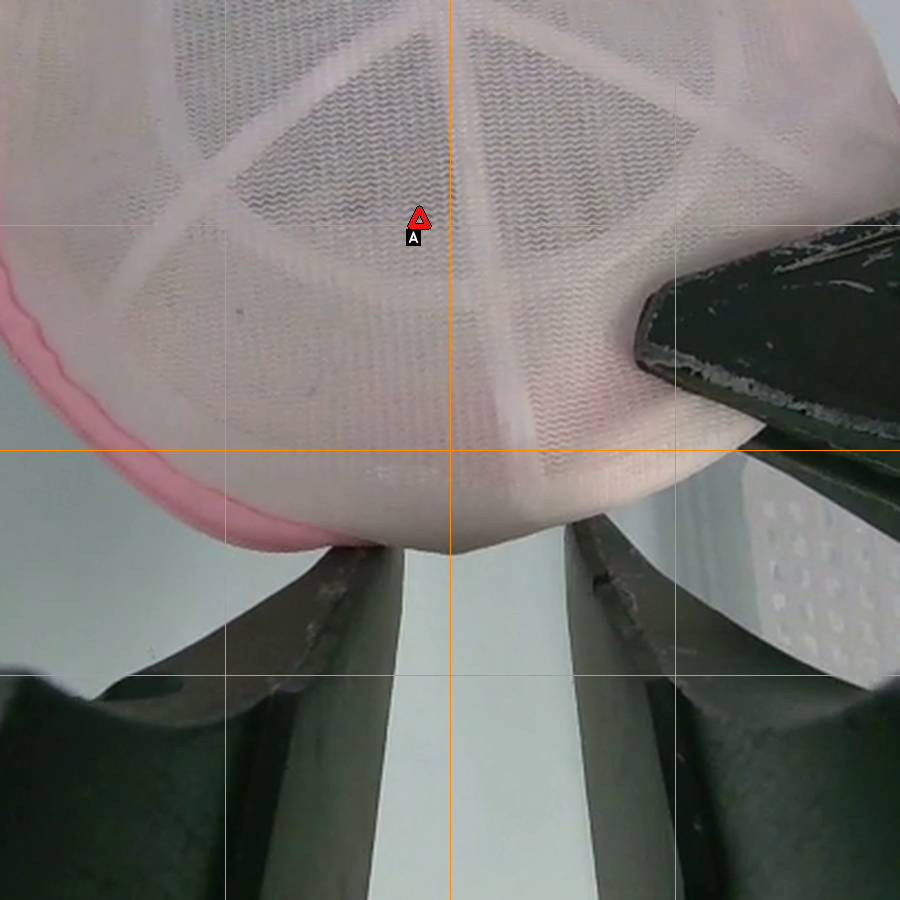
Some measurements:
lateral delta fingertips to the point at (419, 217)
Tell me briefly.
About 0.6 cm to the left.

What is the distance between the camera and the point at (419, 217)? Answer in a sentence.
It's about 10.2 cm away.

